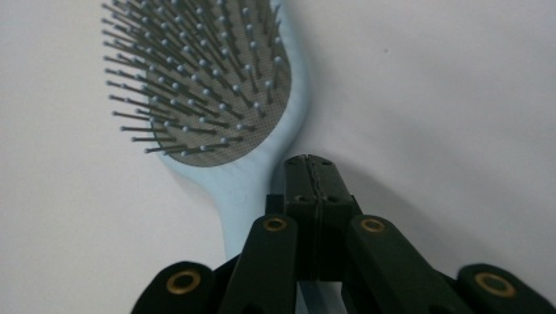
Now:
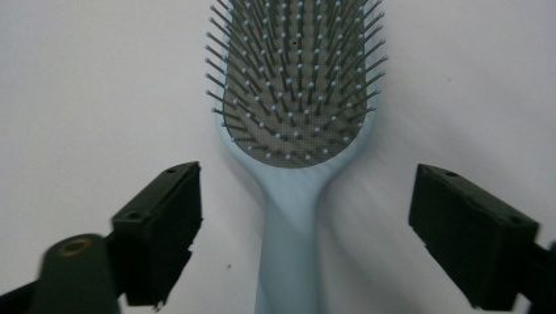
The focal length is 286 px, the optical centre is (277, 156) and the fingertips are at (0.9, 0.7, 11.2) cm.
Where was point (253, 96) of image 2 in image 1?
[168, 101]
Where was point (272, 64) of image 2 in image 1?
[179, 65]
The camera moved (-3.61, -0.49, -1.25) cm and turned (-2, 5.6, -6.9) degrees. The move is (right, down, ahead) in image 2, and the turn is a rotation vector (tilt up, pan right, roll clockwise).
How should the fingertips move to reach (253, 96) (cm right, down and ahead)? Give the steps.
Same point in image 1: (168, 101)
Lens distortion: small
Corrected for the turn = (168, 101) rotated by (2, -5.6, 6.9) degrees = (142, 73)
Shift in x = 142 - 253 = -111 px
Pixels from centre = 142 - 277 = -135 px
Depth = (focal length * move right - pixels from centre * move ahead) / shift = (286 * (-3.61) - (-135) * (-1.25)) / (-111) = (-1032.46 - 168.75) / (-111) = -1201.21 / (-111) = 10.8 cm
Right of the camera = (x - centre x) * depth / focal length = (253 - 277) * 10.8 / 286 = -0.9 cm
Down from the camera = (y - centre y) * depth / focal length = (96 - 156) * 10.8 / 286 = -2.3 cm
From the fingertips = (right, down, depth) - fingertips = (-0.9, -2.3, 10.8) - (0.9, 0.7, 11.2) = (-1.8, -3.0, -0.4) cm
Is that point where the fingertips would close? no
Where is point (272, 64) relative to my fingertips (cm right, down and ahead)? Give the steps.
Same point in image 1: (179, 65)
Lens distortion: small
Corrected for the turn = (179, 65) rotated by (2, -5.6, 6.9) degrees = (158, 37)
Shift in x = 158 - 272 = -114 px
Pixels from centre = 158 - 277 = -119 px
Depth = (focal length * move right - pixels from centre * move ahead) / shift = (286 * (-3.61) - (-119) * (-1.25)) / (-114) = (-1032.46 - 148.75) / (-114) = -1181.21 / (-114) = 10.4 cm
Right of the camera = (x - centre x) * depth / focal length = (272 - 277) * 10.4 / 286 = -0.2 cm
Down from the camera = (y - centre y) * depth / focal length = (64 - 156) * 10.4 / 286 = -3.3 cm
From the fingertips = (right, down, depth) - fingertips = (-0.2, -3.3, 10.4) - (0.9, 0.7, 11.2) = (-1.1, -4.0, -0.8) cm
Is that point where the fingertips would close? no
